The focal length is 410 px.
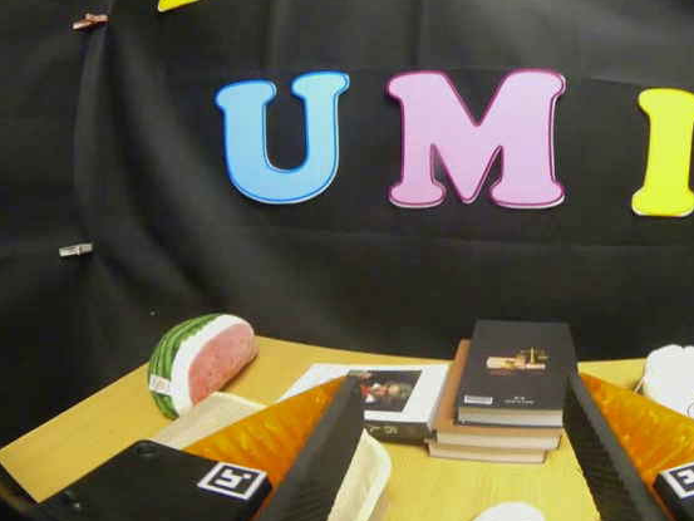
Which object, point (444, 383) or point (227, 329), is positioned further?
point (227, 329)

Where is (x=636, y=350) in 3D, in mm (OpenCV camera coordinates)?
(634, 265, 751)

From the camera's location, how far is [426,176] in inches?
31.16

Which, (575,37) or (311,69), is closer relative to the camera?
(575,37)

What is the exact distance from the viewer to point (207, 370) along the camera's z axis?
69.1 centimetres

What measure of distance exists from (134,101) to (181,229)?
0.428m

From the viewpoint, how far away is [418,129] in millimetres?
767

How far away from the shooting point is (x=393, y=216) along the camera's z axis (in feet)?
2.751

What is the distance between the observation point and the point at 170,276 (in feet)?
3.489

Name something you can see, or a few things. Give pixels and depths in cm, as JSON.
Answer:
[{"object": "flat printed booklet", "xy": [390, 396], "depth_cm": 58.2}, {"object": "toy watermelon slice", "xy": [201, 359], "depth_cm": 68.5}]

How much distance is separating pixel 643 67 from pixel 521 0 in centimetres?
30.2

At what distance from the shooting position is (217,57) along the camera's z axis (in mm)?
861

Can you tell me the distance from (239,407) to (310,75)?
0.731 metres

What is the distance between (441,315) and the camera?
0.868 m

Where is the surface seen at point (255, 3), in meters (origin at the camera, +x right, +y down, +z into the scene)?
(-0.277, -0.672, 0.793)

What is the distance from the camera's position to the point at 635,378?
57.9cm

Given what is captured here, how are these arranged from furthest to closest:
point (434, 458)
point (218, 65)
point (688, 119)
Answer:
1. point (218, 65)
2. point (688, 119)
3. point (434, 458)

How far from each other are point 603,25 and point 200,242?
1.078 m
